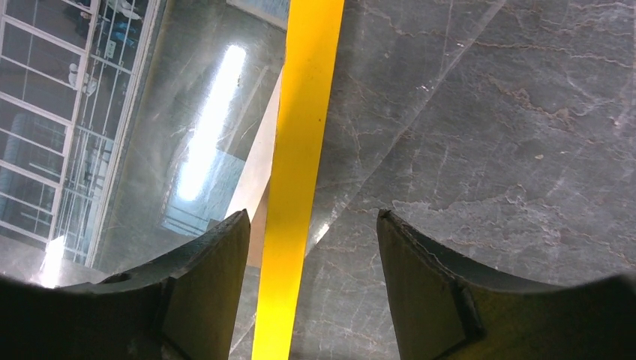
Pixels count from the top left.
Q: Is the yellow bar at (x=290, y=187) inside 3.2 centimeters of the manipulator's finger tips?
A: Yep
